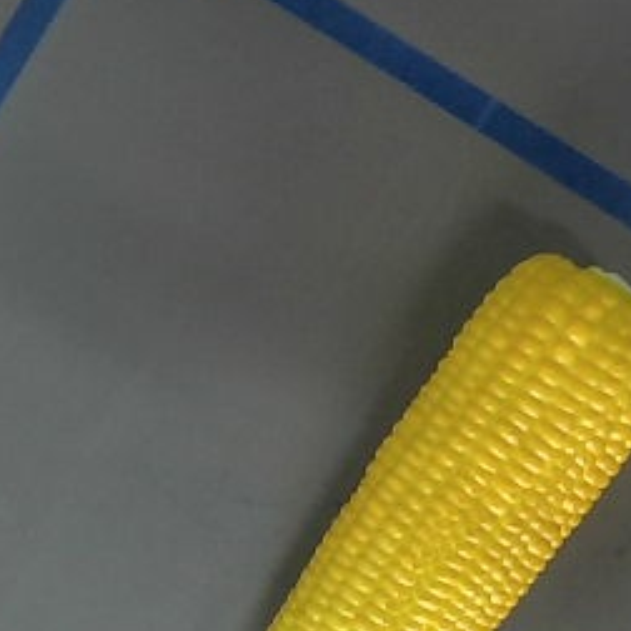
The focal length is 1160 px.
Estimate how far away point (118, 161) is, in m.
0.31
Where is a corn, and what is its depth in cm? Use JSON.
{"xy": [544, 391], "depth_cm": 26.8}
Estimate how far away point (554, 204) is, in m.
0.31
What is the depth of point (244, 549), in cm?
31.9
